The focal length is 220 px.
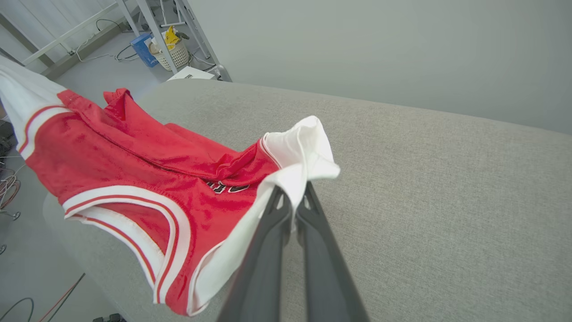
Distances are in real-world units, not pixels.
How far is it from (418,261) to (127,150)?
353mm

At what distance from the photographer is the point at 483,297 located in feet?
0.72

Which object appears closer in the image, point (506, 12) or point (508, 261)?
point (508, 261)

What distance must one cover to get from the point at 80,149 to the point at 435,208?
1.368 feet

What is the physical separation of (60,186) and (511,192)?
1.750 feet

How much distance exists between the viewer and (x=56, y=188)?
8.80 inches

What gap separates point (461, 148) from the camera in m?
0.33

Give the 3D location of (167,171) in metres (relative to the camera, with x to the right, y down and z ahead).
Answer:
(-0.135, 0.012, 0.250)

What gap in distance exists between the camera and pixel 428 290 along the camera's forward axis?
9.14 inches

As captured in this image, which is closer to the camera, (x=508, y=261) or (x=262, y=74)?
(x=508, y=261)

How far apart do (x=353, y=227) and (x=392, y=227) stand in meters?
0.05

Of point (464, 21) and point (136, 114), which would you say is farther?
point (464, 21)

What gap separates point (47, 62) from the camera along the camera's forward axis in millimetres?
2175

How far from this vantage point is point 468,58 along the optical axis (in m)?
0.44

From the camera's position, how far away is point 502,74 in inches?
16.87

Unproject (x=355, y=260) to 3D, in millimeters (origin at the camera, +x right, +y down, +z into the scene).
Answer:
(85, 121, 265)

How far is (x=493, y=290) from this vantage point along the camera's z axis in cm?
21.9
